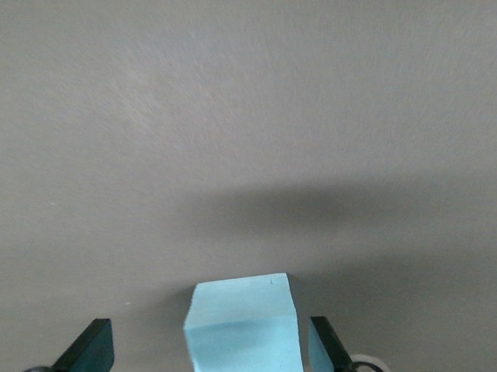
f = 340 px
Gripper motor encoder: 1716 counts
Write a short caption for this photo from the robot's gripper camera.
A pale blue block sits at the gripper over a plain grey surface.
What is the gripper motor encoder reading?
The gripper motor encoder reads 1716 counts.
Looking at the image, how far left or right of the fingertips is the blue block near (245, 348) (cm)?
1.6 cm to the right
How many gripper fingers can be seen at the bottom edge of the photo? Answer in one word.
Two
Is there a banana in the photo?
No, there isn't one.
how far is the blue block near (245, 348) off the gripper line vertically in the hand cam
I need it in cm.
0.8 cm down
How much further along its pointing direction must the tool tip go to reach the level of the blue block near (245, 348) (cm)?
about 0.7 cm
